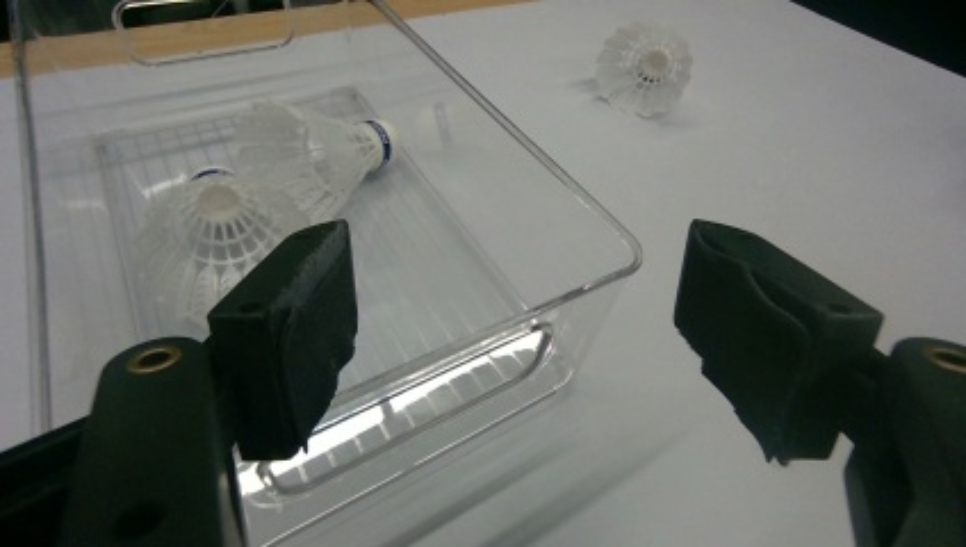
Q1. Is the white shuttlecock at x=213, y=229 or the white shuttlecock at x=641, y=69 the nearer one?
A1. the white shuttlecock at x=213, y=229

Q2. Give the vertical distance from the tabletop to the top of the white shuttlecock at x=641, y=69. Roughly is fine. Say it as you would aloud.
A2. five centimetres

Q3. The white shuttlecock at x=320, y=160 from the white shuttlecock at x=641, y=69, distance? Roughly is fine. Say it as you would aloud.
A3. twenty-five centimetres

